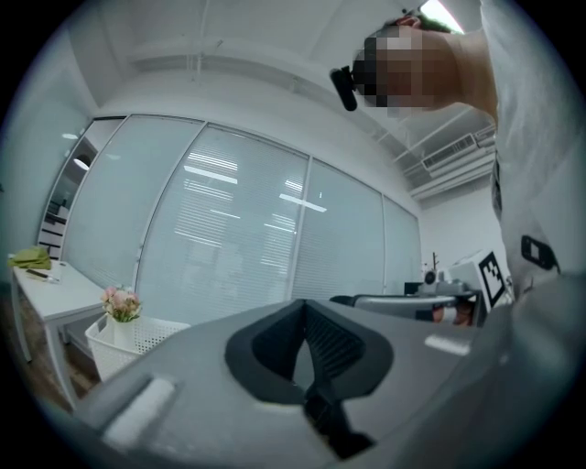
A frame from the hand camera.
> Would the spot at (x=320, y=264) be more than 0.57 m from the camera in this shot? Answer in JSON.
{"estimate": true}
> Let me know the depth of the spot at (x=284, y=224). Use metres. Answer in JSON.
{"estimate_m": 1.075}
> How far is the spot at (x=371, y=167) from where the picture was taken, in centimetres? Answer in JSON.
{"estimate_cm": 167.1}
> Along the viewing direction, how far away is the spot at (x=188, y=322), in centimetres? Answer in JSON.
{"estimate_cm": 67.9}
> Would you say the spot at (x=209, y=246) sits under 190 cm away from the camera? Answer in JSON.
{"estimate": true}
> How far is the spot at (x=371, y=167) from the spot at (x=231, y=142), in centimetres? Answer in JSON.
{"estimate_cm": 173.0}
